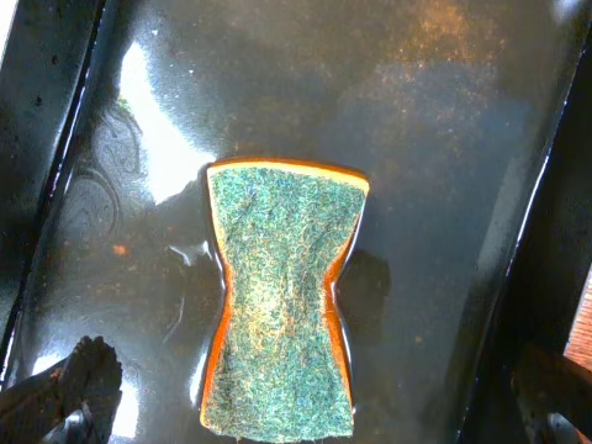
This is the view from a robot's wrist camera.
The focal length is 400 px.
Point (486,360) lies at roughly 15.8 cm from the camera.
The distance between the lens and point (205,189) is 15.5 cm.
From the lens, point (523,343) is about 14.2 cm away.
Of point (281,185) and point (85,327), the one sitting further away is point (85,327).
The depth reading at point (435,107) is 15.6 cm.
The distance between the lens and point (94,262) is 15.5 cm.
